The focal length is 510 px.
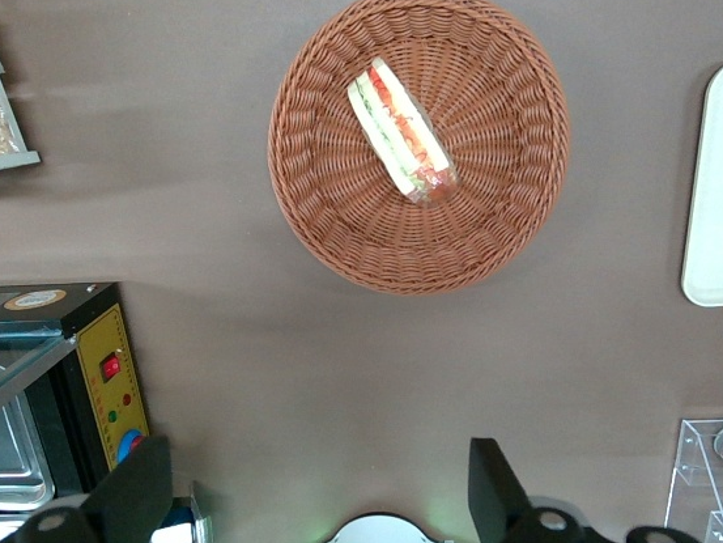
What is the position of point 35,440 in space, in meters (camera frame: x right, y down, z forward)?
(-0.352, 0.182, 0.540)

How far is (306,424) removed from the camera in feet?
2.20

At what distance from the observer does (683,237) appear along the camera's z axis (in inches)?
22.25

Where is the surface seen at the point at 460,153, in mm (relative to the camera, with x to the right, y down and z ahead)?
(104, -123, 533)

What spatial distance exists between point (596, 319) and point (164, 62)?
1.855 feet

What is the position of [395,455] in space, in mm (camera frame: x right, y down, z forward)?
(46, 249, 678)

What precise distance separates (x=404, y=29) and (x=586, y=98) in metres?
0.20

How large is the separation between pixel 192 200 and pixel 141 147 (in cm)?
7.9

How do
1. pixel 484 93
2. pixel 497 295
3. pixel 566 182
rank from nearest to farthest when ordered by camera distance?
pixel 484 93
pixel 566 182
pixel 497 295

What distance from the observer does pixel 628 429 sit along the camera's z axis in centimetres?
64.6

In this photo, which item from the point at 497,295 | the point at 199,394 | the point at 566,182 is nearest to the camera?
the point at 566,182

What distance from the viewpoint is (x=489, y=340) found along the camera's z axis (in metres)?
0.62

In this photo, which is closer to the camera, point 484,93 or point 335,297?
point 484,93

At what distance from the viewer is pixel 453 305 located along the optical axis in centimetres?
60.5

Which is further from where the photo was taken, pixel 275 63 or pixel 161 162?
pixel 161 162

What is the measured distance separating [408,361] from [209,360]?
0.831 feet

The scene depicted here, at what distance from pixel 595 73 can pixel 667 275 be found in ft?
0.80

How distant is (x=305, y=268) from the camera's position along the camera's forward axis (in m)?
0.60

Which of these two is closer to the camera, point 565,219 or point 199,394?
point 565,219

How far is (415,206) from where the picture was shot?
0.56 m

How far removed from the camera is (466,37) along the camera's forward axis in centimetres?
48.9

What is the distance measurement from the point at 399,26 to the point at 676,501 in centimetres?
69.5

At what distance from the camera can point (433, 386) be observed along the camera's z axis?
0.64 metres
